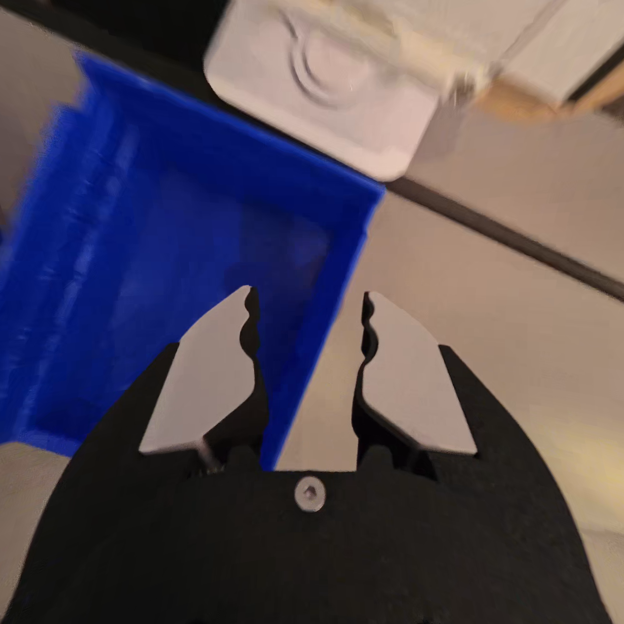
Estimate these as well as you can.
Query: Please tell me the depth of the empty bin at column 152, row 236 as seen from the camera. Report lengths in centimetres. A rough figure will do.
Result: Approximately 27 cm.
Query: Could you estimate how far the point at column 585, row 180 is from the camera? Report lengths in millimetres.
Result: Looks like 295 mm.
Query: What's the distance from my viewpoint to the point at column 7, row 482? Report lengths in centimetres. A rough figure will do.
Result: Roughly 27 cm from the viewpoint.
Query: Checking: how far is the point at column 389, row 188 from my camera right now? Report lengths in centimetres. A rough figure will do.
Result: It's 28 cm away.
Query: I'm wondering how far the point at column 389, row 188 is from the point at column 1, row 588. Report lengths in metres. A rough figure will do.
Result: About 0.59 m apart.
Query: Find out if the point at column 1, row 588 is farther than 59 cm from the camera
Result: No.
